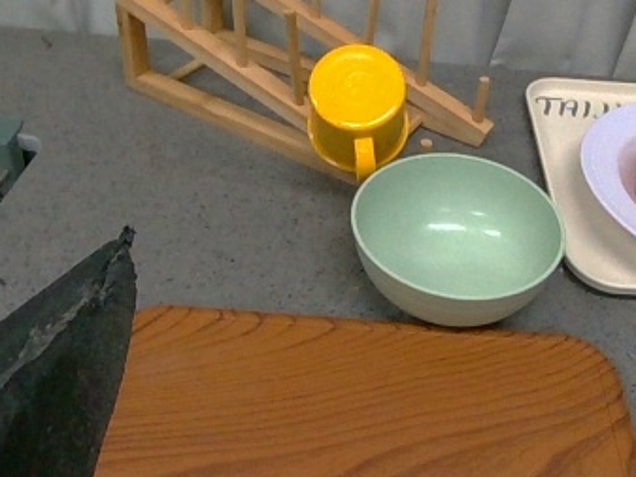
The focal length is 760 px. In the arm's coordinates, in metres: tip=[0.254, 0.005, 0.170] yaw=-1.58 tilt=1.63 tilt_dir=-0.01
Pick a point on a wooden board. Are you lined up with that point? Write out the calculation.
Wooden board: at (353, 442)
Where the gripper would land if lowered vertically: below the image
Error right in the image ≈ -0.013 m
Error up in the image ≈ 0.199 m
Image right, in the arm's axes = (cos(yaw), sin(yaw)) = (cos(-1.58), sin(-1.58)) = (-0.009, -1.000)
Image up, in the arm's axes = (-sin(yaw), cos(yaw)) = (1.000, -0.009)
Move = error right · image right + error up · image up = -0.013 · (-0.009, -1.000) + 0.199 · (1.000, -0.009) = (0.199, 0.011) m
Target = tip + move = (0.254, 0.005) + (0.199, 0.011) = (0.453, 0.016) m
Distance to move = √(0.199² + 0.011²) = 0.199 m
Lined up (within 0.02 m)? 0.199 ≥ 0.02, so no
